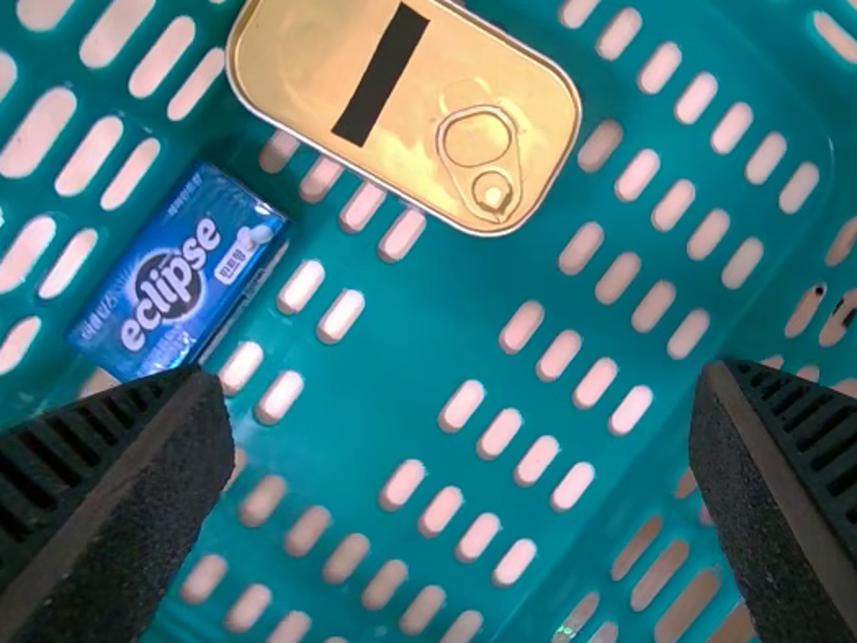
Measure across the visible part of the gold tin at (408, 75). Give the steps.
True size ~ 5.6 cm
Edge pixels: (356, 169), (450, 2)
Apparent size = sqrt((450 - 356)**2 + (169 - 2)**2) = 192 px
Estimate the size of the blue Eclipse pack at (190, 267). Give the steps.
True size ~ 7.4 cm
Edge pixels: (111, 373), (248, 191)
Apparent size = sqrt((248 - 111)**2 + (373 - 191)**2) = 228 px
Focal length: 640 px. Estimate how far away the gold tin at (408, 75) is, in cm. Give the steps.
Depth = focal length * true size / apparent size = 640 * 5.6 / 192 = 18.7 cm
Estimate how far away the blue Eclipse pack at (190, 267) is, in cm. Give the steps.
Depth = focal length * true size / apparent size = 640 * 7.4 / 228 = 20.8 cm
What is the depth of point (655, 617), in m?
0.187
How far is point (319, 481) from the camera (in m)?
0.238
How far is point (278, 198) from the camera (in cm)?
23.0
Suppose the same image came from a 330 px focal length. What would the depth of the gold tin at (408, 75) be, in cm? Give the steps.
Depth = focal length * true size / apparent size = 330 * 5.6 / 192 = 9.6 cm
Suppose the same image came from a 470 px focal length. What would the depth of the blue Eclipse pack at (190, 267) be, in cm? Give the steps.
Depth = focal length * true size / apparent size = 470 * 7.4 / 228 = 15.3 cm
